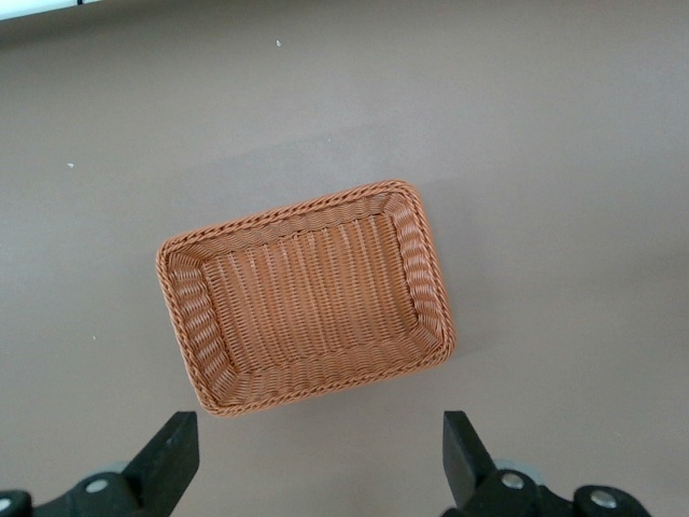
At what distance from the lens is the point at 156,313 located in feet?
1.924

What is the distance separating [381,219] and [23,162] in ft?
1.628

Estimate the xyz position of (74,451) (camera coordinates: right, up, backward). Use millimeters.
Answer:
(-401, -277, -607)

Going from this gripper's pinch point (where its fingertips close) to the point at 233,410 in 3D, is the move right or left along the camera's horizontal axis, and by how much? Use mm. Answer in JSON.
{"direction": "left", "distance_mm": 138}

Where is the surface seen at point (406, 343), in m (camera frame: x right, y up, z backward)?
(0.080, -0.109, -0.571)

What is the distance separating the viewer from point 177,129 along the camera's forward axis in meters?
0.561

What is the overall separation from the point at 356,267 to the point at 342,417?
219 millimetres

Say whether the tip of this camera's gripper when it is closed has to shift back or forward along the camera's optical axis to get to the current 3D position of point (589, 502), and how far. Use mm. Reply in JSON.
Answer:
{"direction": "back", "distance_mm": 69}

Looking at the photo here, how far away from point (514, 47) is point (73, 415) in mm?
803

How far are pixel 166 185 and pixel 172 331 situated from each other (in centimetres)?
20.3

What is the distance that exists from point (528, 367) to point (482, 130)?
0.339 m

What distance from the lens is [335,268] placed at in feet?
1.891

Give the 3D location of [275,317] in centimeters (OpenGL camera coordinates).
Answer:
(-10.2, -7.5, -58.3)

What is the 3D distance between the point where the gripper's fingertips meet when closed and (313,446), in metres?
0.488

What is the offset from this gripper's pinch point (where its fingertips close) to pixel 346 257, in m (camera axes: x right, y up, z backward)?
(0.008, 0.069, -0.411)

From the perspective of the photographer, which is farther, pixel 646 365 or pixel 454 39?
pixel 646 365

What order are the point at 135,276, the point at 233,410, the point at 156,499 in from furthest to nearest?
the point at 135,276 → the point at 233,410 → the point at 156,499

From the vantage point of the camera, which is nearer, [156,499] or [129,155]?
[156,499]

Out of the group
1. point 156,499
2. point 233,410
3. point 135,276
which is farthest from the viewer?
point 135,276

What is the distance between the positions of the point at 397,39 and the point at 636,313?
0.505 m

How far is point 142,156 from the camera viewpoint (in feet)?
1.853

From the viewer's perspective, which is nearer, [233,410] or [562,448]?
[233,410]

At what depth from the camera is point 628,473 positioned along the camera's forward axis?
61.0 centimetres

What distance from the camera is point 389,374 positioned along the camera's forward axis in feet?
1.748

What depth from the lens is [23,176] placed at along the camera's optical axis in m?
0.567

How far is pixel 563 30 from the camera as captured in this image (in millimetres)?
549

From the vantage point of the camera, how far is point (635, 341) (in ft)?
1.938
